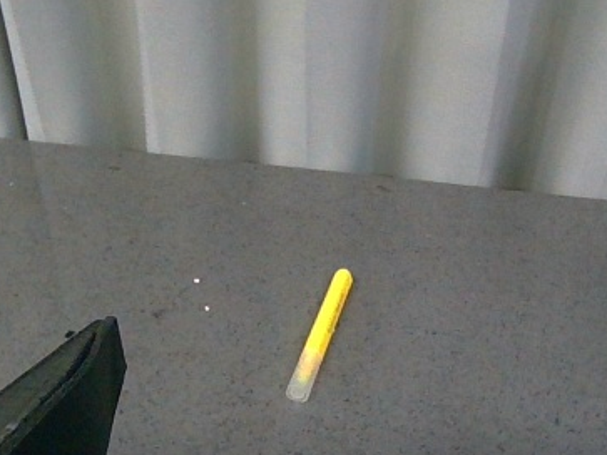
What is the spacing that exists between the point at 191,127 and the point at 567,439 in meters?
0.467

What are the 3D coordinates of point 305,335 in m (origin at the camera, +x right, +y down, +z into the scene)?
(0.001, 0.079, 0.494)

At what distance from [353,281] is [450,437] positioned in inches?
6.46

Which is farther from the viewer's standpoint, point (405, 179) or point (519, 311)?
point (405, 179)

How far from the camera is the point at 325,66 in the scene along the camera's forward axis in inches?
24.83

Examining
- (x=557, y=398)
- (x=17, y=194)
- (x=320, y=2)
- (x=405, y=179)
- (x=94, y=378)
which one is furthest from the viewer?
(x=405, y=179)

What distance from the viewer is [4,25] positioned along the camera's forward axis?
0.686m

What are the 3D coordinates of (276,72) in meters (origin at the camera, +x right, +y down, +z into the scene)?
(-0.026, -0.152, 0.653)

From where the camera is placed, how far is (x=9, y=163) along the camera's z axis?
699mm

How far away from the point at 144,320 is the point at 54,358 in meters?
0.428

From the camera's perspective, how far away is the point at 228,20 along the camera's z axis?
25.31 inches

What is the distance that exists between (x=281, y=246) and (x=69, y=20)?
12.54 inches

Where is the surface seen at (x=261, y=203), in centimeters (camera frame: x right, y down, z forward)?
(-4.0, -2.4, 65.0)

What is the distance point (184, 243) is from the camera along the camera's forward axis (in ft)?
1.931

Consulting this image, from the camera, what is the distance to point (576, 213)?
0.652 m

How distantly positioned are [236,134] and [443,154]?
0.220 meters

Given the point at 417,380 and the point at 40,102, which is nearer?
the point at 417,380

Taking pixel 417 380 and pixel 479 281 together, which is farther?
pixel 479 281

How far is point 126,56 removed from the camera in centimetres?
68.8

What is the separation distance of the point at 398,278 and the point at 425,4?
0.249 meters

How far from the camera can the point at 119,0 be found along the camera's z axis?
651 millimetres

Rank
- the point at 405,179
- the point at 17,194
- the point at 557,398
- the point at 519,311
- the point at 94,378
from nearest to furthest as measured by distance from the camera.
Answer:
the point at 94,378
the point at 557,398
the point at 519,311
the point at 17,194
the point at 405,179

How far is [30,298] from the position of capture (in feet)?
1.712
